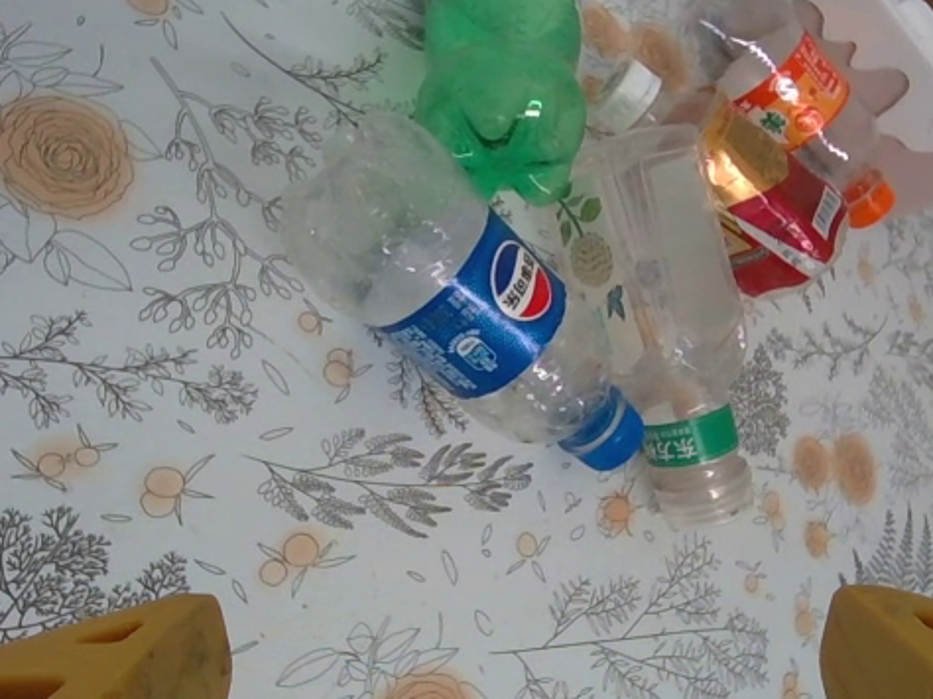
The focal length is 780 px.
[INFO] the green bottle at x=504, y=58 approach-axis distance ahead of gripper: 21.0 centimetres.
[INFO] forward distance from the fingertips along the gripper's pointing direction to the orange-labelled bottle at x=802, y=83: 33.3 centimetres.
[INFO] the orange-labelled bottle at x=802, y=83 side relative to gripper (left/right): Right.
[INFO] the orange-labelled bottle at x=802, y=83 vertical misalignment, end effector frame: Up 2.3 centimetres.
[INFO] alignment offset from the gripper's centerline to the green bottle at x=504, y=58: Left 0.6 centimetres / up 4.6 centimetres.
